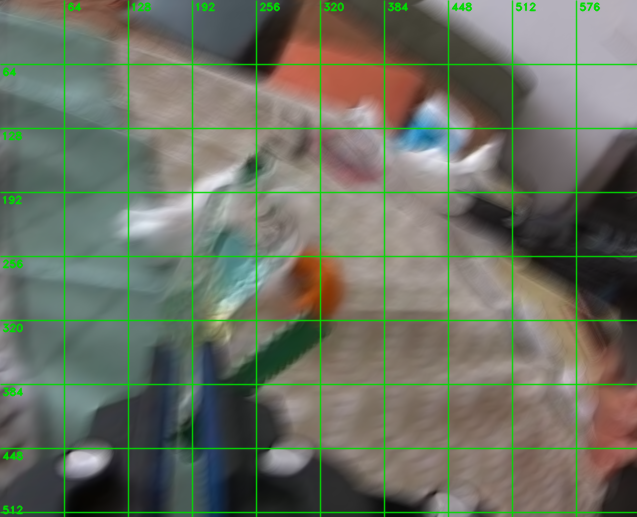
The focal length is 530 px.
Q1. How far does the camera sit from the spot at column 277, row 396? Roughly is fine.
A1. Approx. 8 in.

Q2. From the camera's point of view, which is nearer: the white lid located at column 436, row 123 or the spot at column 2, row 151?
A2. The spot at column 2, row 151.

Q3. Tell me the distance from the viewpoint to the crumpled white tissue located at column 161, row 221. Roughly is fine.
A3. Approx. 9 in.

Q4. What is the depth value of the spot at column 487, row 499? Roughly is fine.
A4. Approx. 9 in.

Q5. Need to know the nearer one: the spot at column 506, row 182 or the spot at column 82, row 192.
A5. The spot at column 82, row 192.

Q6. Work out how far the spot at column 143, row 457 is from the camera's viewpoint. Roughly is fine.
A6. Approx. 3 in.

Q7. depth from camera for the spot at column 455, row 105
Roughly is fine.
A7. Approx. 58 in.

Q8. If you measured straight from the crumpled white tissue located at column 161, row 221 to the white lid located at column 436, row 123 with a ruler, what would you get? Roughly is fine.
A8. Approx. 15 in.

